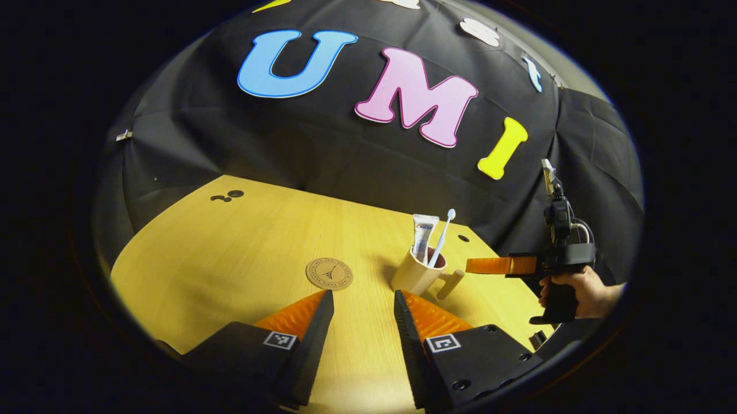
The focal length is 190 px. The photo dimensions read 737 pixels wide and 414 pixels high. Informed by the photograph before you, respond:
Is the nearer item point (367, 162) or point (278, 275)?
point (278, 275)

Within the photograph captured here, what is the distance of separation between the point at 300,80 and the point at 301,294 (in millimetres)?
586

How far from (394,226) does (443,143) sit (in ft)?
1.215

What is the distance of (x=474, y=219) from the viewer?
2.608 ft

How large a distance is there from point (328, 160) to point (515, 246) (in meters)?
1.029

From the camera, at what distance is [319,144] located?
52.3 centimetres

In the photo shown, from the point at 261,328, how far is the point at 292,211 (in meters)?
0.456

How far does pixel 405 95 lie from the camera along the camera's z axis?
44.5 cm

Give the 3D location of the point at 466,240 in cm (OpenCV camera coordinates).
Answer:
(40.0, 12.9, 67.9)

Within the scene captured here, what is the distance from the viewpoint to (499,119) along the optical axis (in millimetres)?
494

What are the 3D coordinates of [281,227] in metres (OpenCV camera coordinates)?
(-0.210, 0.041, 0.409)

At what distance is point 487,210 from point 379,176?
567 millimetres

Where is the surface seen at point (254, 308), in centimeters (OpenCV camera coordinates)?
(-17.0, 16.1, 20.1)

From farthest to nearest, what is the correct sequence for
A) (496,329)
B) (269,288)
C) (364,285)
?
1. (364,285)
2. (269,288)
3. (496,329)

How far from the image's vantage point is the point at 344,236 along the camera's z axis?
1.533 ft

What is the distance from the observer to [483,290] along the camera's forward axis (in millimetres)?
395

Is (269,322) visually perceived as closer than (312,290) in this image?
Yes

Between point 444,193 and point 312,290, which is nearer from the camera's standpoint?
point 312,290

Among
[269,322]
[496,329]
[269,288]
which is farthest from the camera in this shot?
[269,288]

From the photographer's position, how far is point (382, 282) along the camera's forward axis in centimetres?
35.1

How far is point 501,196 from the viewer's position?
2.349 ft

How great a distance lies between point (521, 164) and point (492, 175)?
19.7 cm

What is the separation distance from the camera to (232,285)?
0.715 feet
